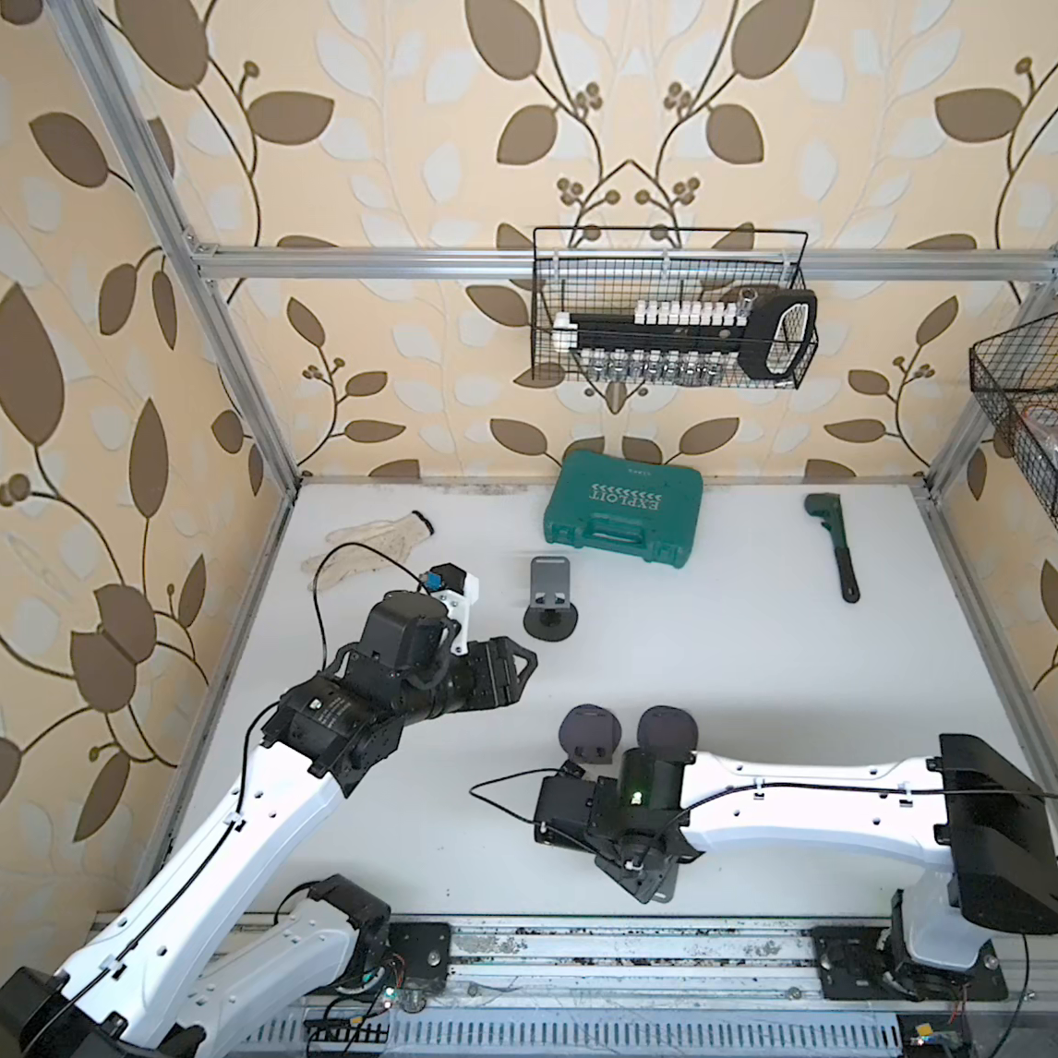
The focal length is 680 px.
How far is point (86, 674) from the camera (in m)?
0.75
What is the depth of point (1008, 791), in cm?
45.7
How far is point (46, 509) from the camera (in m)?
0.71
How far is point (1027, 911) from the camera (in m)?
0.43
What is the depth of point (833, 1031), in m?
0.72
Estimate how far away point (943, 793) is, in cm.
44.2
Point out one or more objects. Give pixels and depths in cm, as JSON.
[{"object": "black socket set holder", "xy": [682, 341], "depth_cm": 86.0}]
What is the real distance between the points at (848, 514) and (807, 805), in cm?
81.2
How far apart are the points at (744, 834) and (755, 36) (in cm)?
81.4
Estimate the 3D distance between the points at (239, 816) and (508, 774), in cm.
28.2
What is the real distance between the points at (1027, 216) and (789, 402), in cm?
38.8
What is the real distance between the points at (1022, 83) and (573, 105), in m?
0.52
